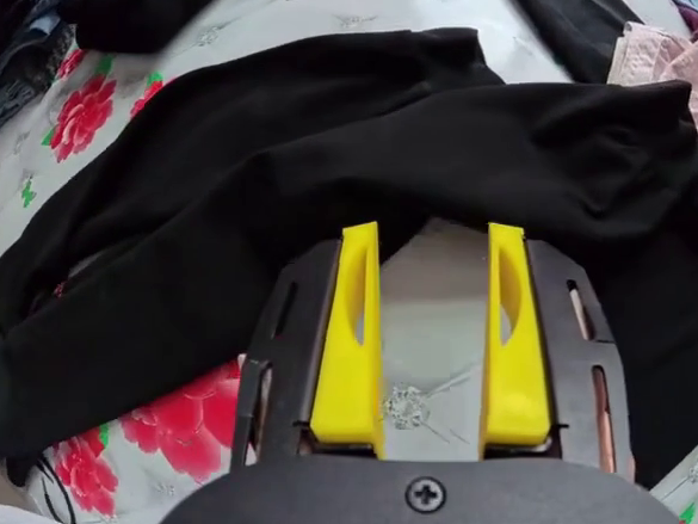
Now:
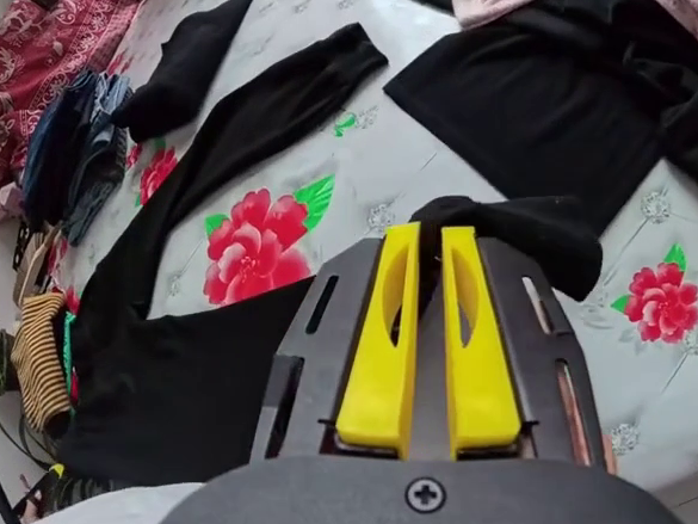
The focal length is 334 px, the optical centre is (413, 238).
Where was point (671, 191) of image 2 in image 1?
out of view
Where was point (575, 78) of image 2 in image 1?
out of view
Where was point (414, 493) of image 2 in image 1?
on the gripper
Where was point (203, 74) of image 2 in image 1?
out of view
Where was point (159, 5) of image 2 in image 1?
out of view
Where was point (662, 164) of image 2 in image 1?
out of view
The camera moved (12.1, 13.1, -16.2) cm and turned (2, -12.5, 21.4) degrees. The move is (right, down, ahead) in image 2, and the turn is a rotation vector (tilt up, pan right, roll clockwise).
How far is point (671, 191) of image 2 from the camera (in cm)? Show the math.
In image 1: out of view, so can't triangulate
Depth ≈ 28.3 cm
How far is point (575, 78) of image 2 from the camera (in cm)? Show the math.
In image 1: out of view, so can't triangulate
Depth ≈ 33.5 cm
